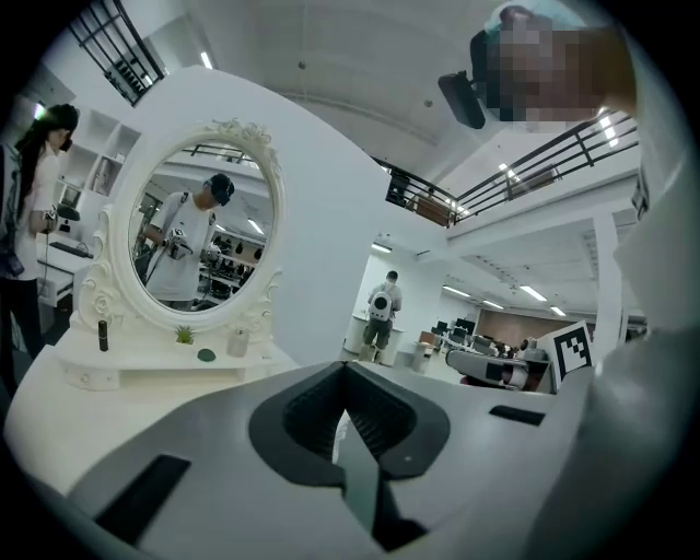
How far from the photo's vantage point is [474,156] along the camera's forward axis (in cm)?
265.0

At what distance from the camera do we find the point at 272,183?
0.511 meters

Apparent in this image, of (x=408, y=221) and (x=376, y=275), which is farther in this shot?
(x=376, y=275)

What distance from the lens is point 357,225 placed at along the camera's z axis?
0.959m

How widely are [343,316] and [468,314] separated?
5278mm

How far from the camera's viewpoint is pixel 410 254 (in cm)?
369.6

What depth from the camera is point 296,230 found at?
84.1 centimetres

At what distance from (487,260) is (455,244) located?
3.601 feet

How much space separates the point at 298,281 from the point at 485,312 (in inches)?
232.78

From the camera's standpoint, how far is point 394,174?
2.716 m

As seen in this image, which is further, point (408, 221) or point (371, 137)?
point (371, 137)

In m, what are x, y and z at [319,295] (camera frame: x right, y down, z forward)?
(-0.153, 0.089, 0.890)

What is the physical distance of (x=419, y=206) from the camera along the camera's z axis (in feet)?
9.207

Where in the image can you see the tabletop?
(164, 366)

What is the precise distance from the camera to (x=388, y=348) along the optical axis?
2883 mm

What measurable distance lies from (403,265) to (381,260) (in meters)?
0.535

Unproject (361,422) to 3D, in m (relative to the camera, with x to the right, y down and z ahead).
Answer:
(0.008, 0.082, 0.077)

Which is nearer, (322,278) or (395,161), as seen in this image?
(322,278)
